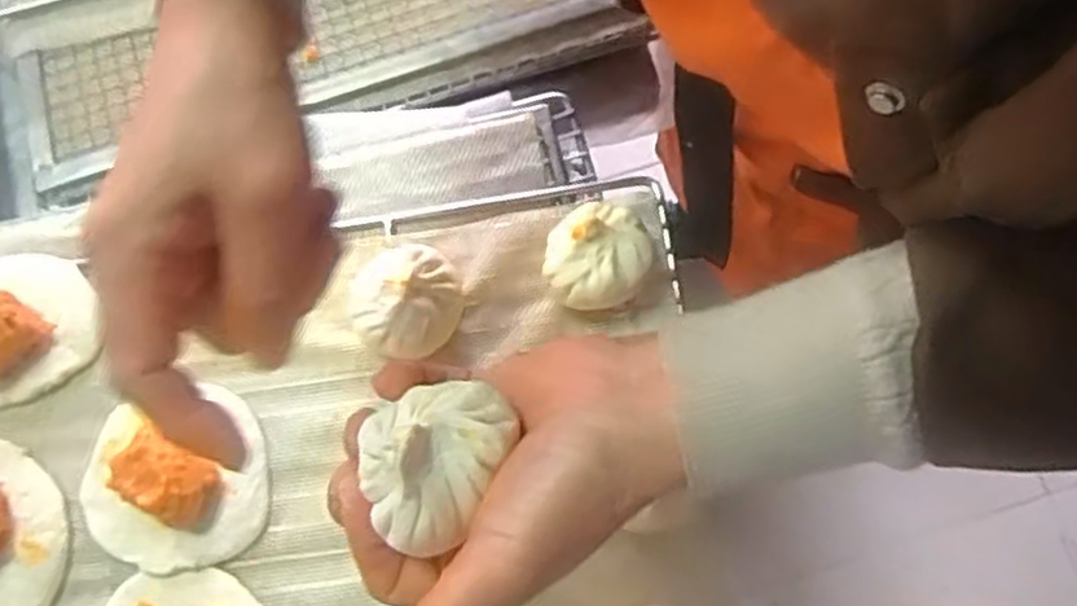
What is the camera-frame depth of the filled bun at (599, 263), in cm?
46.0
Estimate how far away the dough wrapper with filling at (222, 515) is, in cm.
43.9
